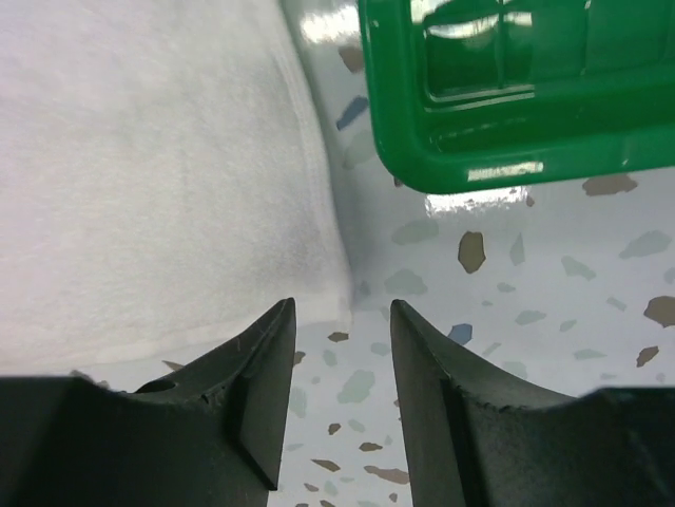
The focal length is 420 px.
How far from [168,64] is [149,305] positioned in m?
0.12

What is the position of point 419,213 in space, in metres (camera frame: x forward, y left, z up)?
(0.182, -0.032, 0.020)

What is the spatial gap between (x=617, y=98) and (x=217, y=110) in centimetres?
15.2

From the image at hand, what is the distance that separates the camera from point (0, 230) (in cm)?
20.0

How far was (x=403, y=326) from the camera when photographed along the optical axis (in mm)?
118

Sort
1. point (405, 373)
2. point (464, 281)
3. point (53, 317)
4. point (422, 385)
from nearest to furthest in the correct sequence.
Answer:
point (422, 385) → point (405, 373) → point (464, 281) → point (53, 317)

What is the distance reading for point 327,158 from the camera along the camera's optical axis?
0.572 feet

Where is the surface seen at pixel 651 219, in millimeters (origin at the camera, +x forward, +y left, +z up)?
(175, -130, 17)

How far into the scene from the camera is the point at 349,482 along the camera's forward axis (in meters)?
0.26

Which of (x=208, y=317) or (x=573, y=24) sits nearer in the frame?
(x=573, y=24)

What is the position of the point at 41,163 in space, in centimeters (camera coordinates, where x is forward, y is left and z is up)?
(18.4, 13.7, 4.3)

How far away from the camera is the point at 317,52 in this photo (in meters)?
0.16

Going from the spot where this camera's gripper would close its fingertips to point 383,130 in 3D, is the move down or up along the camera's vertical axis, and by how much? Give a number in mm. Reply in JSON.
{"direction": "up", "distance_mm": 52}

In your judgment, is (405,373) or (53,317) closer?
(405,373)

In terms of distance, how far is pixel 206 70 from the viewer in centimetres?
16.3

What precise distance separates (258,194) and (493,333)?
5.13 inches

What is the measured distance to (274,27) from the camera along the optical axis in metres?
0.15

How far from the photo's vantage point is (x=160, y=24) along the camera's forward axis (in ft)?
0.52

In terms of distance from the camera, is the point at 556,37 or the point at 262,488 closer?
the point at 262,488

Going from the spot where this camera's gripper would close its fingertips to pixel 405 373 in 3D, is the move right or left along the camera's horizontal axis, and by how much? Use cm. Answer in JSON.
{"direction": "right", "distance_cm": 1.8}

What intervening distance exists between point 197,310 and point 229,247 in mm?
41

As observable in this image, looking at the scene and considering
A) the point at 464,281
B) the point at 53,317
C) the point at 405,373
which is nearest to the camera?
the point at 405,373

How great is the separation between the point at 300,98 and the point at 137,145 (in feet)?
0.24

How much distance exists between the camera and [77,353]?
0.754 ft

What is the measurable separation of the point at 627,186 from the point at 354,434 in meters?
0.19

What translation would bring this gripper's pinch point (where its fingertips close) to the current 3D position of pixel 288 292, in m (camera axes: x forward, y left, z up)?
(0.054, 0.027, 0.002)

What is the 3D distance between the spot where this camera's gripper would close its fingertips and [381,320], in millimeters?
61
